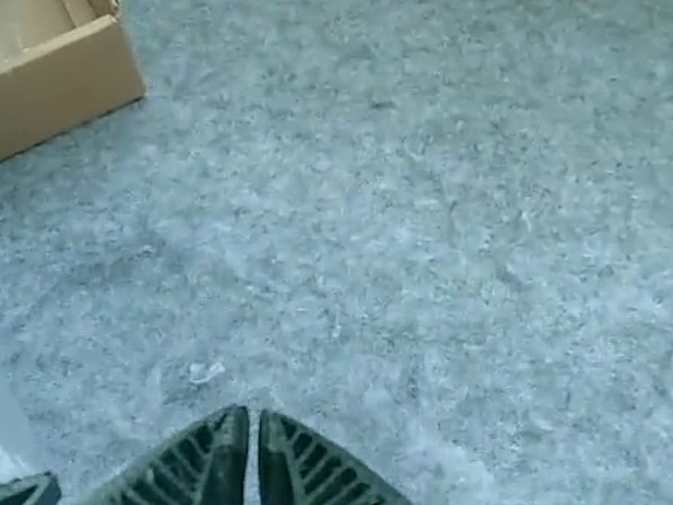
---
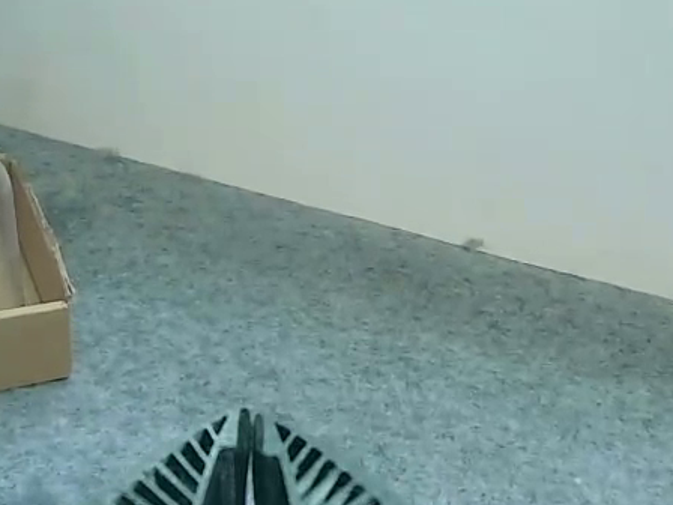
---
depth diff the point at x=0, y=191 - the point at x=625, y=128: -15 centimeters
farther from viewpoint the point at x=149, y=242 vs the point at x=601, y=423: the point at x=149, y=242
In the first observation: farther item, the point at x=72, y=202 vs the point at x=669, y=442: the point at x=72, y=202
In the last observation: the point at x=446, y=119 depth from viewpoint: 43 centimeters
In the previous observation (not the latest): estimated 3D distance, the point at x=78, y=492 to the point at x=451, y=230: 15 centimeters
